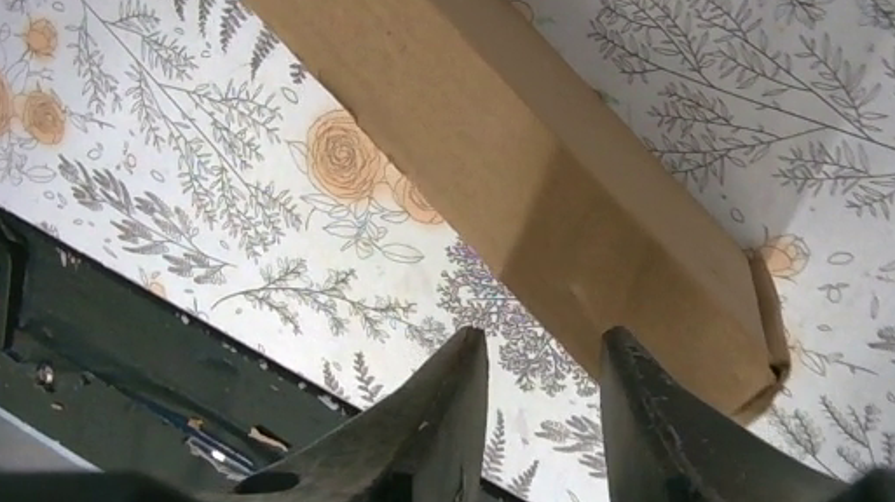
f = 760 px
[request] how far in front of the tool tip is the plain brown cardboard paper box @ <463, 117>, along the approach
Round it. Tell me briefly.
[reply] About 4 cm along the axis.
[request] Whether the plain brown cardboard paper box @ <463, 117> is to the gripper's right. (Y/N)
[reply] N.
